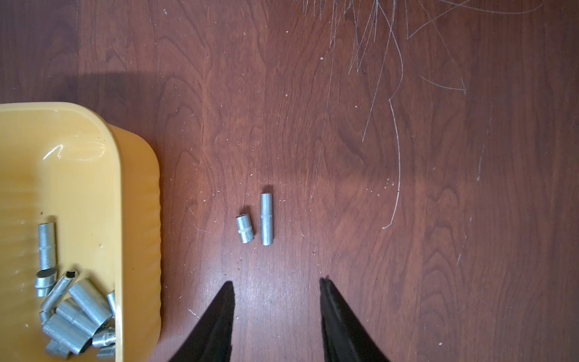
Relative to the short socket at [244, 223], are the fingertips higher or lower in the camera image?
lower

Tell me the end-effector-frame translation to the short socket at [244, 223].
left 0.036 meters, then down 0.033 meters, then forward 0.092 meters

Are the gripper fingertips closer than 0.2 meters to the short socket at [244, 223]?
yes

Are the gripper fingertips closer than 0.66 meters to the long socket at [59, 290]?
yes

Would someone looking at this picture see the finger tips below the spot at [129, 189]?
yes

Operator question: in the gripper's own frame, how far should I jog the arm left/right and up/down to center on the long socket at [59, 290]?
left 0.232 meters, then down 0.104 meters

